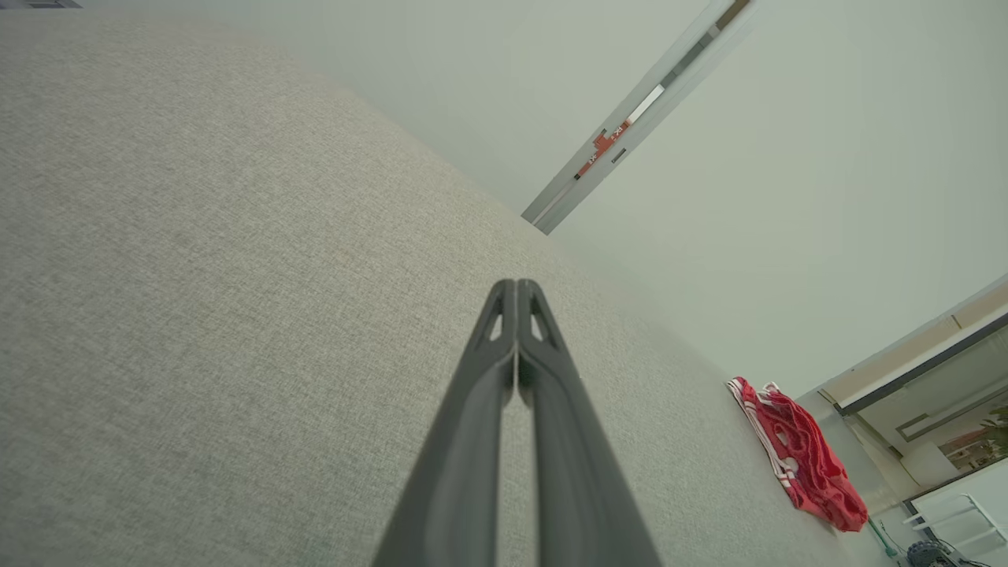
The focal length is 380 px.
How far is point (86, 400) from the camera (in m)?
0.14
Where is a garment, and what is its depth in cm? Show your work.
Pixel: (806, 465)
Opposite edges: (759, 390), (846, 531)
Size in the image = √((846 − 759)² + (531 − 390)²) = 166 px
Physical size ≈ 21.1 cm
Depth = focal length × physical size ÷ size in the image = 380 × 21.1 ÷ 166 = 48.3 cm
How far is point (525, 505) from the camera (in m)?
0.22
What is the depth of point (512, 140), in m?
0.78
